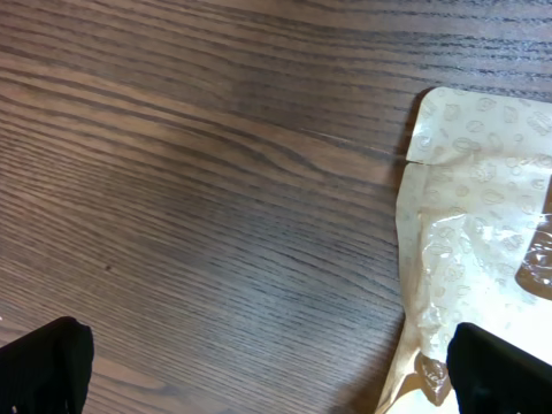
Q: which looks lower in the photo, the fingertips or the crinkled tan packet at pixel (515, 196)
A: The fingertips are lower in the photo.
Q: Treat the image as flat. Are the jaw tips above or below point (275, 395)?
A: In the image, the jaw tips are above point (275, 395).
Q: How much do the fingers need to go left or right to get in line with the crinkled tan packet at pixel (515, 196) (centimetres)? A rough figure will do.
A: Looks like 10 cm to the right.
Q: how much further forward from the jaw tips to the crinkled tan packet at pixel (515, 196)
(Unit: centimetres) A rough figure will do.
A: About 6 cm along the axis.
